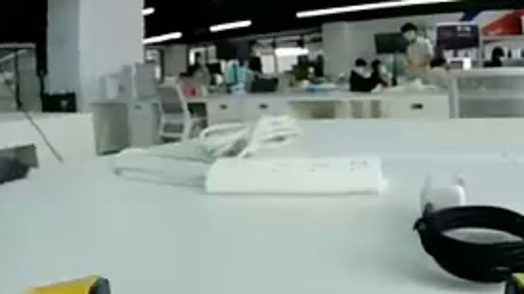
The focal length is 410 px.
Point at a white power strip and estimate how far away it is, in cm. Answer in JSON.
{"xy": [230, 176], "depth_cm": 47.2}
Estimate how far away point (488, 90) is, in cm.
157.6
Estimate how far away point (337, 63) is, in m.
5.14
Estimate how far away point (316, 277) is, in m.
0.27
